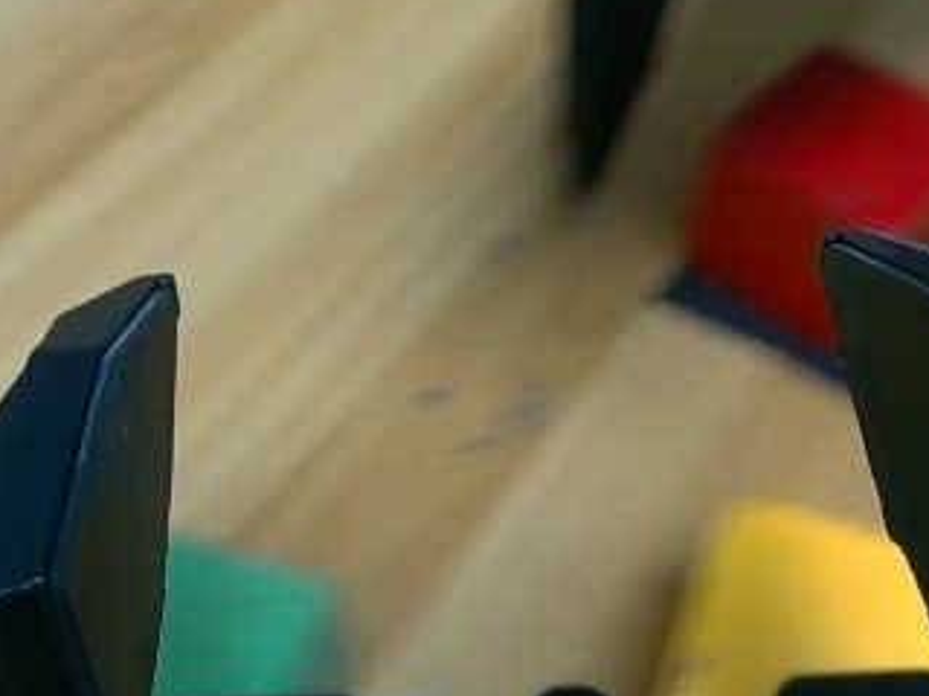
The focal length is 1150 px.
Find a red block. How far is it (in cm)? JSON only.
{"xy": [840, 146], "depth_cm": 22.2}
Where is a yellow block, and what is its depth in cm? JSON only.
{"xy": [802, 590], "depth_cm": 16.6}
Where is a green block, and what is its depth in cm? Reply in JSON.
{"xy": [248, 633], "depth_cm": 18.1}
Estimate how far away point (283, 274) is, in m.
0.262
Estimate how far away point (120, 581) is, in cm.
9.2
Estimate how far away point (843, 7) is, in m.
0.307
